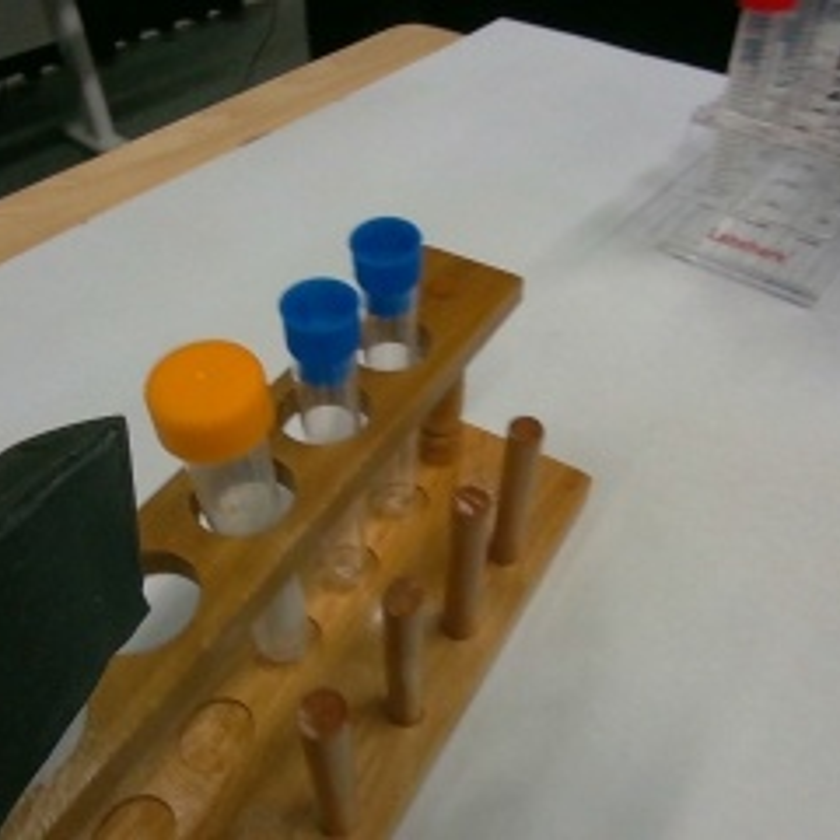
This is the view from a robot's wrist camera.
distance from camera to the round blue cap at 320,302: 6.1 inches
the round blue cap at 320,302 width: 0.6 inches
